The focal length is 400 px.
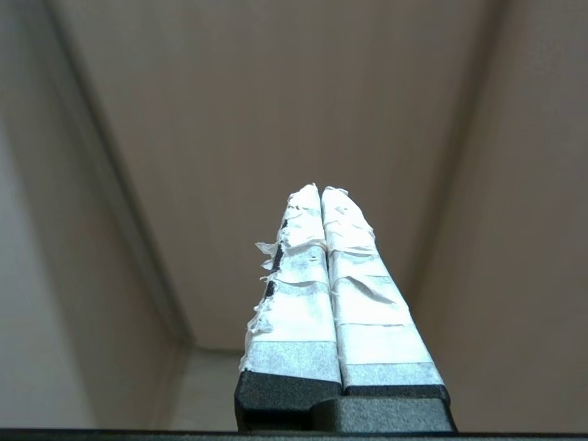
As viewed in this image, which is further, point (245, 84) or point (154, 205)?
point (154, 205)

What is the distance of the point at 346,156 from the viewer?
0.49 meters

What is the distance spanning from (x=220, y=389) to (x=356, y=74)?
28.07 inches

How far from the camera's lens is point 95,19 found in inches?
15.22

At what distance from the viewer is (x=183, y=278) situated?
0.69m

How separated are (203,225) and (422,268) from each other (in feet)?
1.13

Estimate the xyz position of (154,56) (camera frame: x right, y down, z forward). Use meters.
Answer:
(-0.145, -0.170, 0.409)

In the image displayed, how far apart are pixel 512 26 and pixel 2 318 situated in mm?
557

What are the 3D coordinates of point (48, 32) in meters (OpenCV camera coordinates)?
(-0.248, -0.189, 0.394)

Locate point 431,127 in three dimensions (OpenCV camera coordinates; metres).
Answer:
(0.156, -0.106, 0.456)

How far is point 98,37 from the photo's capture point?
397 millimetres

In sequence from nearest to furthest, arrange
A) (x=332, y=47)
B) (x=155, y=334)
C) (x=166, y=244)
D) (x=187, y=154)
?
(x=332, y=47)
(x=187, y=154)
(x=166, y=244)
(x=155, y=334)

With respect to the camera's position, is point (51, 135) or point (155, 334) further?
point (155, 334)

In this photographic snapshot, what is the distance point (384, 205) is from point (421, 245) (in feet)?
0.34

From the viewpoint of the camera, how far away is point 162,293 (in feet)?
2.40

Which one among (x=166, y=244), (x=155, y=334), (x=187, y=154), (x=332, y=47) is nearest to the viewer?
(x=332, y=47)

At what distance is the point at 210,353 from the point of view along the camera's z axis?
2.998 feet

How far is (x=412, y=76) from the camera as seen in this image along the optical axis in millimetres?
414

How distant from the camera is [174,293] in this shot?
72.0cm

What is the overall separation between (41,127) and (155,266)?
0.31m

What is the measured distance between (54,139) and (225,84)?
20.1cm

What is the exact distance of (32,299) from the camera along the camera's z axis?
0.41 m
